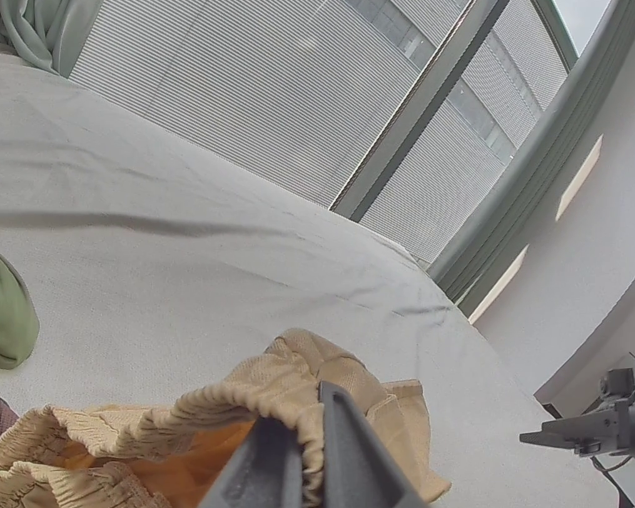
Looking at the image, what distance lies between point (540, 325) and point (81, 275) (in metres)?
2.145

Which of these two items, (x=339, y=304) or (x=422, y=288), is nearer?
(x=339, y=304)

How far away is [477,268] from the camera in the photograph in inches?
75.80

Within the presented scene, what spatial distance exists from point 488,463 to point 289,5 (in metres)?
1.461

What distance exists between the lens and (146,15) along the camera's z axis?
841 millimetres

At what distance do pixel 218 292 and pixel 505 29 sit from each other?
1.795 m

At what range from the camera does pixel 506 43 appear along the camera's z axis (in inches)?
51.66

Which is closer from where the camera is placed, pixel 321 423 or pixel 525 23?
pixel 321 423

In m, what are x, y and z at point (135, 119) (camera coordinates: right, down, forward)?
(-0.566, -0.407, 0.863)

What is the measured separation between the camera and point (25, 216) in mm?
324

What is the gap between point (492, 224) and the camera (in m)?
1.781

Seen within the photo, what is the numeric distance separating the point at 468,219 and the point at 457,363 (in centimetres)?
121.2

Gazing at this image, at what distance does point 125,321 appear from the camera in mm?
333

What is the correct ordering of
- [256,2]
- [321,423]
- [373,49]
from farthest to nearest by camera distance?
1. [373,49]
2. [256,2]
3. [321,423]

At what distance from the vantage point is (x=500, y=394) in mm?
809

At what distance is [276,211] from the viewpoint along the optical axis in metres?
0.976

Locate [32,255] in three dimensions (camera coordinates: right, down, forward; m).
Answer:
(-0.331, 0.011, 0.299)

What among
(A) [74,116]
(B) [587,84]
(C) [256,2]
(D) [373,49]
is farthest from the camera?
(B) [587,84]

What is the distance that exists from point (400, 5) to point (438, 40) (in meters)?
0.277

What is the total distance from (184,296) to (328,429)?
40.9cm

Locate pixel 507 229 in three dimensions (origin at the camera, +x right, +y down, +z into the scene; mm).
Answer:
(1173, -127, 1838)

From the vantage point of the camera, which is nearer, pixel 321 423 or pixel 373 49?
pixel 321 423

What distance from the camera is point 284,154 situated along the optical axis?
1.348 meters
